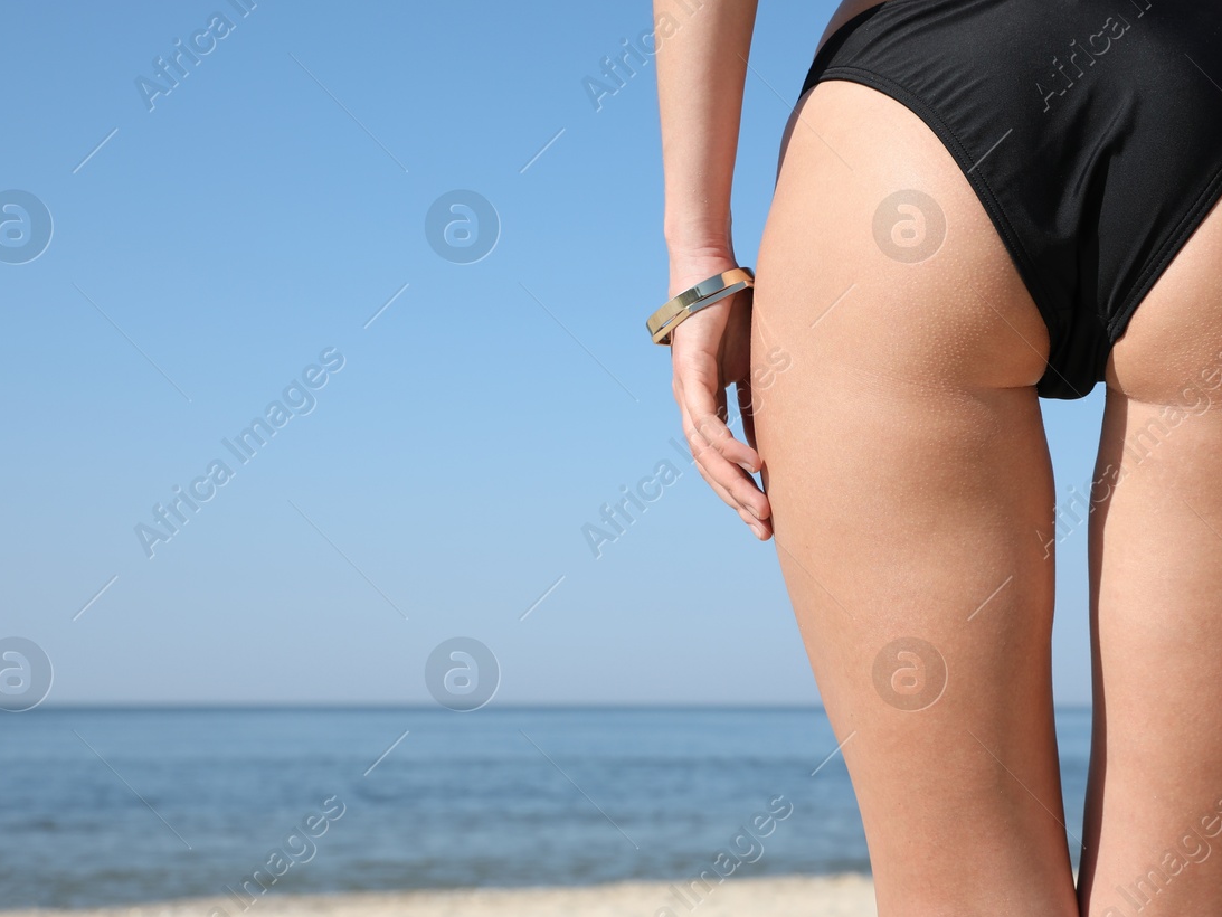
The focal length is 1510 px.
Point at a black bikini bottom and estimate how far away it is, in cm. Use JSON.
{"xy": [1089, 125], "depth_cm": 76.5}
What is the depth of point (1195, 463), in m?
0.722
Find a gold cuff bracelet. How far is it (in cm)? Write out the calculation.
Pixel: (695, 301)
Edge pixels: (650, 331), (751, 270)
Size in pixels = √((751 - 650)² + (331 - 270)²) = 118 px
True size ≈ 6.6 cm
Depth = focal length × true size / size in pixels = 1510 × 6.6 / 118 = 84.5 cm
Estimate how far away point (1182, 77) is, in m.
0.754
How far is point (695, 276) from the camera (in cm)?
84.7
